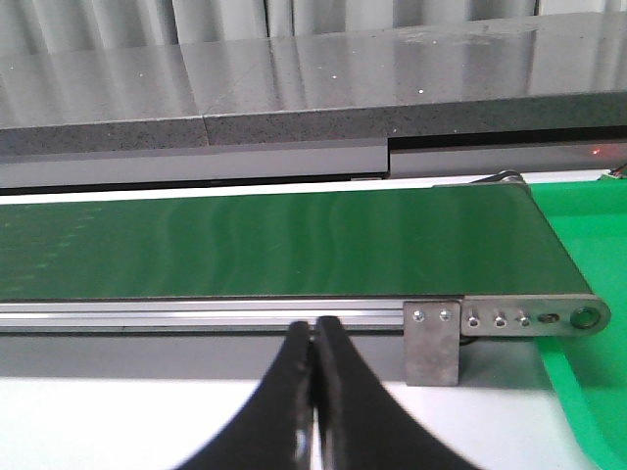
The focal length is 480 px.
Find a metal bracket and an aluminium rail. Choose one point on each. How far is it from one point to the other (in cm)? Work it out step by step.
Metal bracket: at (433, 343), depth ≈ 29.6 cm
Aluminium rail: at (195, 314), depth ≈ 31.1 cm
Offset across the image ≈ 15.1 cm
Depth offset = 31.1 - 29.6 = 1.5 cm
Distance = √(offset across the image² + depth offset²) = √(15.1² + 1.5²) = 15.2 cm
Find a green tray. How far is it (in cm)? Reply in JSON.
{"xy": [579, 246], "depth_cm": 42.6}
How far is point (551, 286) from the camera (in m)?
0.281
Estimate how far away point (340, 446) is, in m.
0.068
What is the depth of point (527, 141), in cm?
56.2
